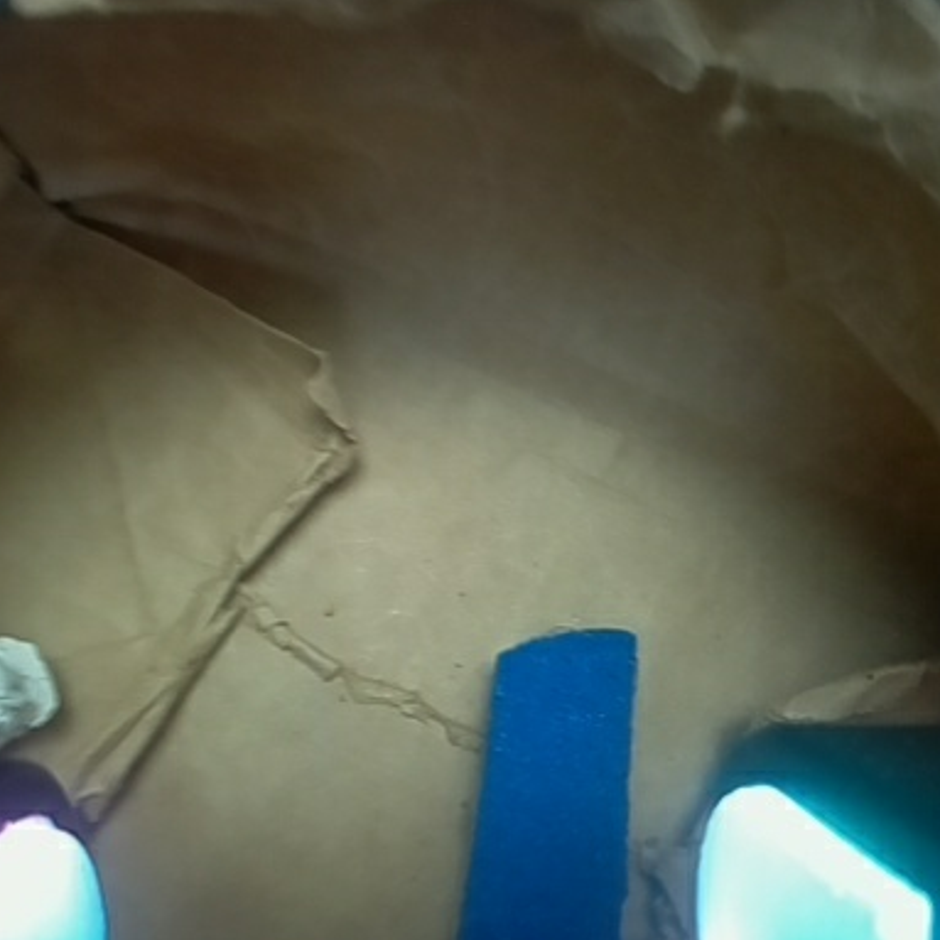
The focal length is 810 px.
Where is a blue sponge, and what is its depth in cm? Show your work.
Location: (548, 865)
Edges: (477, 826), (627, 836)
Span in the image = √((627 - 477)² + (836 - 826)²) = 150 px
Physical span ≈ 2.7 cm
Distance from the camera = focal length × physical span / span in the image = 810 × 2.7 / 150 = 14.6 cm
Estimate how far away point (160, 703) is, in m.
0.17
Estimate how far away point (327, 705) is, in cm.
16.7
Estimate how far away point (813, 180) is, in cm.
10.1
